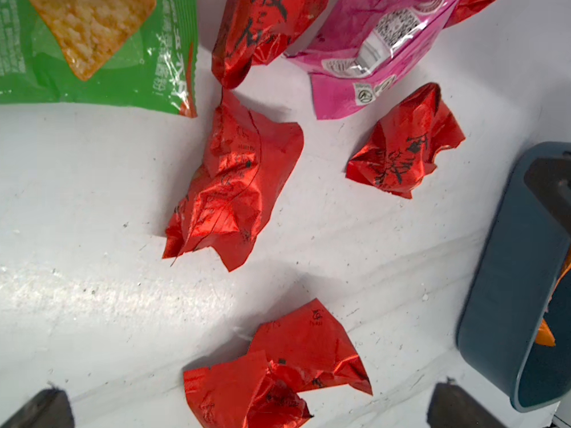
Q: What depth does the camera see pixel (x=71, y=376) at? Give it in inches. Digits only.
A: 7.8
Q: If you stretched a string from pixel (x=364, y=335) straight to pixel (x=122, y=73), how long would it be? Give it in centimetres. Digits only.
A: 28.3
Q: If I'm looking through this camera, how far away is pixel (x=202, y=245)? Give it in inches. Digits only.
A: 8.5
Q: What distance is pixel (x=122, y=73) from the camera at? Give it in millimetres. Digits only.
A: 141
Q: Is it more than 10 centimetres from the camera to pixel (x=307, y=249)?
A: yes
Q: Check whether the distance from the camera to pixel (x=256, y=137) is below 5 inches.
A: no
